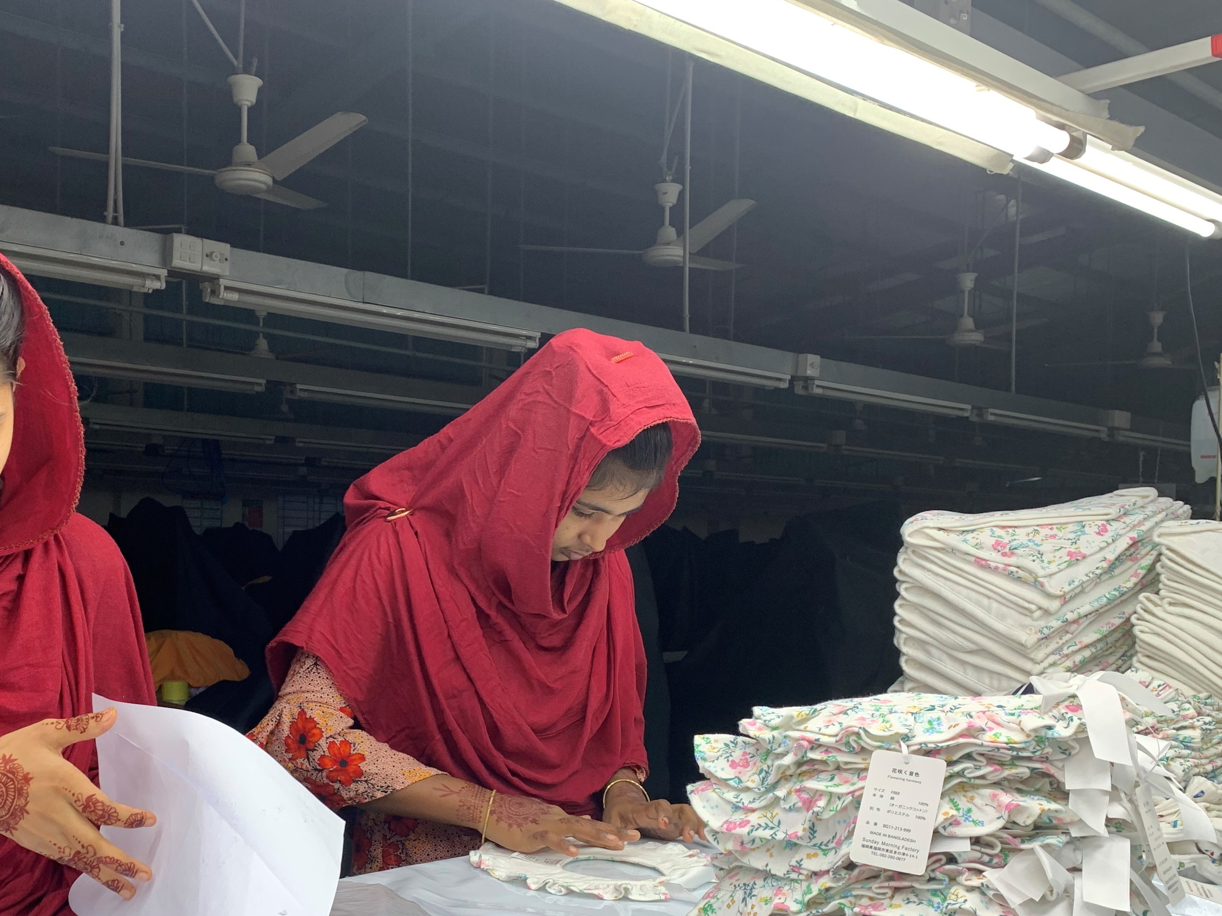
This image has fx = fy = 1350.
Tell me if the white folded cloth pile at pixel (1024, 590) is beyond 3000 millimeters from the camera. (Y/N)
N
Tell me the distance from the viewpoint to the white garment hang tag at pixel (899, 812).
About 724 millimeters from the camera.
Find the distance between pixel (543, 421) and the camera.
1303 millimeters or so.
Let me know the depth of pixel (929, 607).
Around 1515 millimeters.
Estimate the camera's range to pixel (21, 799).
The depth is 858 millimeters.
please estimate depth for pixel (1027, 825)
Depth: 714 millimeters.
